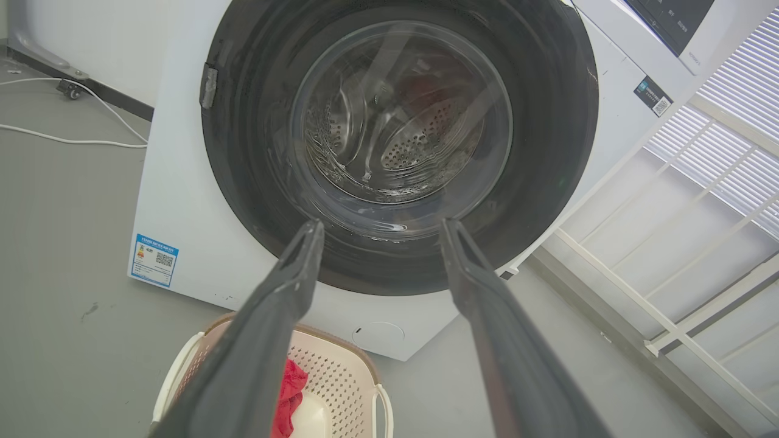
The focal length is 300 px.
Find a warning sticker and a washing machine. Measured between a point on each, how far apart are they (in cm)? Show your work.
Warning sticker: pixel (155, 254), depth ≈ 51.0 cm
Washing machine: pixel (380, 116), depth ≈ 44.3 cm
Difference across the image ≈ 44.8 cm
Depth difference = 51.0 − 44.3 = 6.7 cm
Distance = √(difference across the image² + depth difference²) = √(44.8² + 6.7²) = 45.3 cm
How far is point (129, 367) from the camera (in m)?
0.465
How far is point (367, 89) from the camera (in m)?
0.415
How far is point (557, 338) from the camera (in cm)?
120.8
